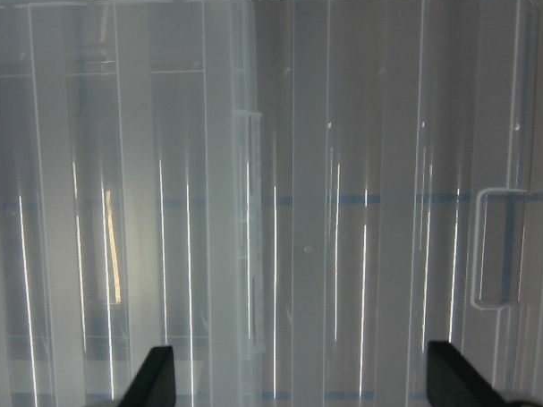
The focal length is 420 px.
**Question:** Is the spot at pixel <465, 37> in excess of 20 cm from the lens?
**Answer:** Yes.

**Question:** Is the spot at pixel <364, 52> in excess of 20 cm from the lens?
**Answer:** Yes.

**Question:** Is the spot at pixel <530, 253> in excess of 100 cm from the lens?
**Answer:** No.

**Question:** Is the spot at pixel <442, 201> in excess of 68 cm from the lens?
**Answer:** No.

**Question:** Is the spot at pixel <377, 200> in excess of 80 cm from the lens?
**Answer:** No.

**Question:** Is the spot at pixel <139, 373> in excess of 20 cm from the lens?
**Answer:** No.

